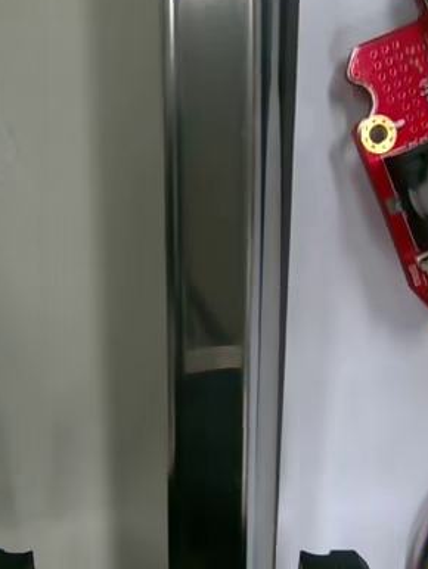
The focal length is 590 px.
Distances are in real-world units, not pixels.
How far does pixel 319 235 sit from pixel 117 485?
0.207 ft

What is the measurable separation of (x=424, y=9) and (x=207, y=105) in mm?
51

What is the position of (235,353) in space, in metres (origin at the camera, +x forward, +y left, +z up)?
(0.079, -0.003, -0.009)

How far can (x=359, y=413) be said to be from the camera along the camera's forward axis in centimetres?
12.0

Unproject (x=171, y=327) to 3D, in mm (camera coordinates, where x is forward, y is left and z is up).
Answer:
(77, 6, -6)

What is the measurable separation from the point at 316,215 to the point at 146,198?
0.031 m

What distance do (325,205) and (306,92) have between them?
0.067 feet

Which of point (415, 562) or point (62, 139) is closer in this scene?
point (62, 139)

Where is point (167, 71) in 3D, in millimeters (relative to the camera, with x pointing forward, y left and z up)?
(70, 6, 26)

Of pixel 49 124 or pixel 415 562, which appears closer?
pixel 49 124

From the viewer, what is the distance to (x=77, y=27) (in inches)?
3.73

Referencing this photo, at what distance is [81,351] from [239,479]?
4.0cm

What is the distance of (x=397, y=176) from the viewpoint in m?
0.098

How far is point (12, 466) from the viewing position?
0.111 meters

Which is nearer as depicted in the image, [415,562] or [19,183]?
[19,183]

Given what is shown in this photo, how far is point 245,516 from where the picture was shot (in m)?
0.085

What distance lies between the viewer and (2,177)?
98mm

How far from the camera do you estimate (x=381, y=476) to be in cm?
12.4

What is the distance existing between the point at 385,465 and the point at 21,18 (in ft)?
0.360

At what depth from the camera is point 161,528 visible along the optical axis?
11.9cm

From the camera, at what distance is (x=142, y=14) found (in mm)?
96
